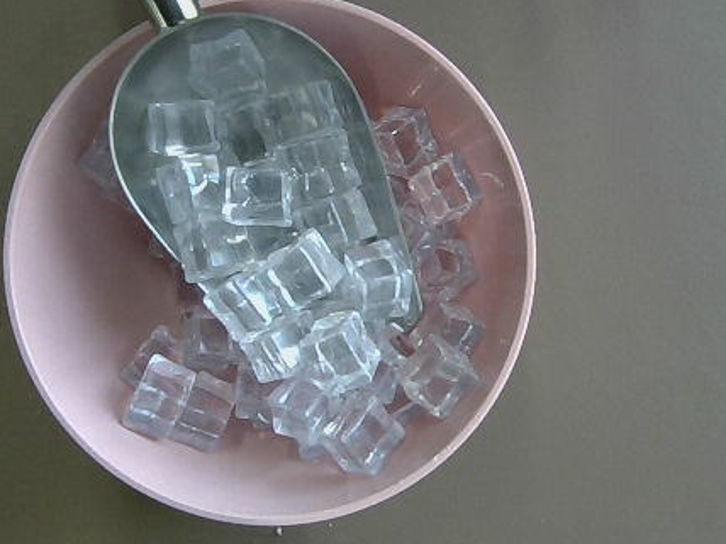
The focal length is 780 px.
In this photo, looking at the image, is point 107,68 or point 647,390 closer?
point 107,68

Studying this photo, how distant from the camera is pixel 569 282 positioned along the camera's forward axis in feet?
1.25

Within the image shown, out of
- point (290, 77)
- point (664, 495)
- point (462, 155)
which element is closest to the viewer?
point (290, 77)

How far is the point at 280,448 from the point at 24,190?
149mm

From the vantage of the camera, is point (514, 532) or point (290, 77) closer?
point (290, 77)

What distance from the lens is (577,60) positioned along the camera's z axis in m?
0.38

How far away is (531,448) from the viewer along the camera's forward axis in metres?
0.38

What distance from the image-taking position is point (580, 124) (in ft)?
1.25

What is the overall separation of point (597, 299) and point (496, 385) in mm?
119

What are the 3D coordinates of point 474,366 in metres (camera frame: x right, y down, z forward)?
(0.044, 0.038, 0.312)

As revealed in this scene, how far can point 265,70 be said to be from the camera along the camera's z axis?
0.29 meters

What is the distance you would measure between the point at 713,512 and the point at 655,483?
3.1 cm

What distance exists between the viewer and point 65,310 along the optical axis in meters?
0.32

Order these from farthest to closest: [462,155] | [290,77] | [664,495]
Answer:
[664,495], [462,155], [290,77]

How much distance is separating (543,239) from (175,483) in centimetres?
20.3

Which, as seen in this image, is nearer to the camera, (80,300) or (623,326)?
(80,300)

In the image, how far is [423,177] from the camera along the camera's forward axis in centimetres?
33.3

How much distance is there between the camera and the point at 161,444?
323mm

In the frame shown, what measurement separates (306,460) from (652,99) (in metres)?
0.24

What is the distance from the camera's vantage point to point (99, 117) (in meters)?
0.31

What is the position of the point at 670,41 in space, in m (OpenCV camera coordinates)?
(0.151, -0.113, 0.380)

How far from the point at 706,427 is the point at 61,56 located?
36.7 centimetres

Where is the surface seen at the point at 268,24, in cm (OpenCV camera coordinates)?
(-3.4, -8.8, 27.7)
